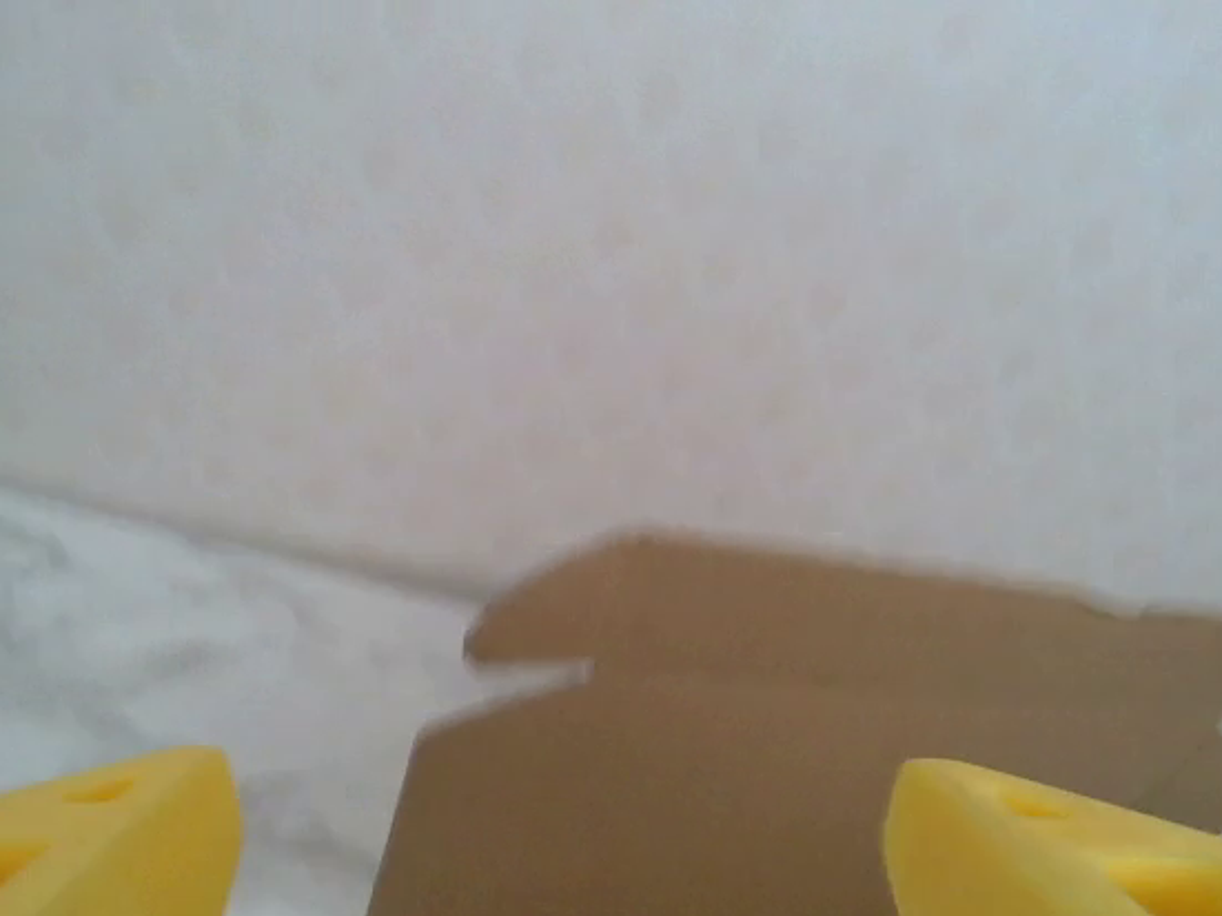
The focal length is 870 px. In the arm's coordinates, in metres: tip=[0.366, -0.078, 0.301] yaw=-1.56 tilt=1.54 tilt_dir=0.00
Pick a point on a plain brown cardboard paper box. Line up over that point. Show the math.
Plain brown cardboard paper box: pixel (635, 852)
Spot straight below the gripper: below the image
Gap right in the image ~ 0.072 m
Gap up in the image ~ 0.129 m
Image right, in the arm's axes = (cos(yaw), sin(yaw)) = (cos(-1.56), sin(-1.56)) = (0.011, -1.000)
Image up, in the arm's axes = (-sin(yaw), cos(yaw)) = (1.000, 0.011)
Move = gap right * image right + gap up * image up = 0.072 * (0.011, -1.000) + 0.129 * (1.000, 0.011) = (0.130, -0.071) m
New position = tip + move = (0.366, -0.078) + (0.130, -0.071) = (0.496, -0.149) m
Length of the move = sqrt(0.130**2 + (-0.071)**2) = 0.148 m
Already lined up (within 0.02 m)? 0.148 >= 0.02, so no
